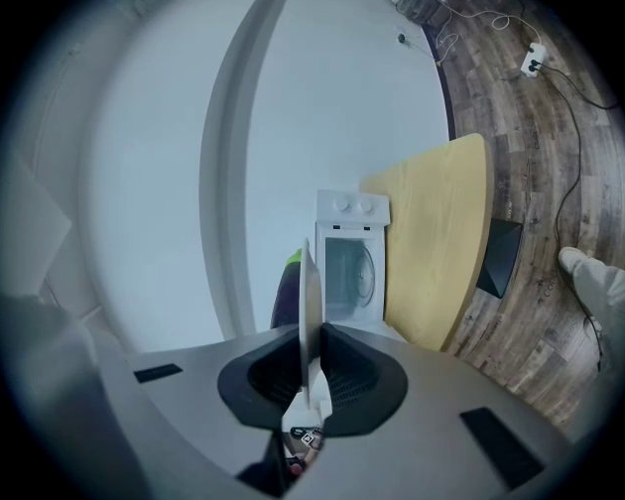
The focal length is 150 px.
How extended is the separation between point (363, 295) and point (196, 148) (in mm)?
944

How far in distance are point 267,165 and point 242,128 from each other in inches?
10.00

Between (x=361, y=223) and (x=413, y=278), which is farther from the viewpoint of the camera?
(x=361, y=223)

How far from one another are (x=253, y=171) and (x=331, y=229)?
1.739 ft

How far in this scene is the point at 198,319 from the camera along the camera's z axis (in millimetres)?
694

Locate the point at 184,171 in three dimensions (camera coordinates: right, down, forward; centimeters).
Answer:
(-56.8, -34.5, 49.7)

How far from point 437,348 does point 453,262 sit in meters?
0.206

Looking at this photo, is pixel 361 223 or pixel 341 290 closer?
pixel 361 223

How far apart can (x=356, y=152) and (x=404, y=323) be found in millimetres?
780

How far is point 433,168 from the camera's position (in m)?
0.273

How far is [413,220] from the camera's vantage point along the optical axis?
1.192 feet

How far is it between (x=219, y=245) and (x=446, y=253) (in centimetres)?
95.1

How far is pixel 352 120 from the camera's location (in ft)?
2.029

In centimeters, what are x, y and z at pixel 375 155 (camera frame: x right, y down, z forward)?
(33.0, -49.9, 67.4)

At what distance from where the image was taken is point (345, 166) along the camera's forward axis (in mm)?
687

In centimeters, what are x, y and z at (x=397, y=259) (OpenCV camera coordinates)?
(27.0, 3.1, 43.8)

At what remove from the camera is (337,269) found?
2.252 feet

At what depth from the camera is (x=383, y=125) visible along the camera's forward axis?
627mm

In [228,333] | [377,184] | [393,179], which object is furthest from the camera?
[228,333]

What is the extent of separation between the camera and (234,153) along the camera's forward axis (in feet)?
2.093

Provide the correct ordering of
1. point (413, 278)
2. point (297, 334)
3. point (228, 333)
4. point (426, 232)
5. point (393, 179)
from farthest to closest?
1. point (228, 333)
2. point (393, 179)
3. point (413, 278)
4. point (426, 232)
5. point (297, 334)

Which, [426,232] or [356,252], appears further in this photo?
[356,252]

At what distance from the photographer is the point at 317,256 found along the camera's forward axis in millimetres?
453
